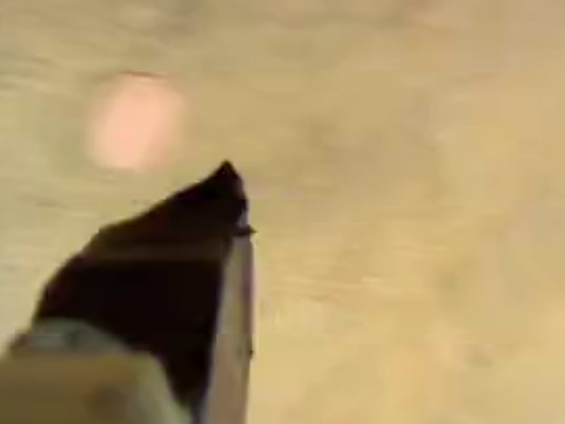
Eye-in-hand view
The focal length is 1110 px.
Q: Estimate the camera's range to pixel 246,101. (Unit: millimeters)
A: 144
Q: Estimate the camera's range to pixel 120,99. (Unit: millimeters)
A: 130
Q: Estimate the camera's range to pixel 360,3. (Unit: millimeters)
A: 152
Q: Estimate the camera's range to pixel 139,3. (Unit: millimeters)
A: 127
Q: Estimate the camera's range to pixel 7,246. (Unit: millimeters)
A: 126
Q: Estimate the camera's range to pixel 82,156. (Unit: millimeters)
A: 129
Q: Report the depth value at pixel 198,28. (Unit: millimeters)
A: 134
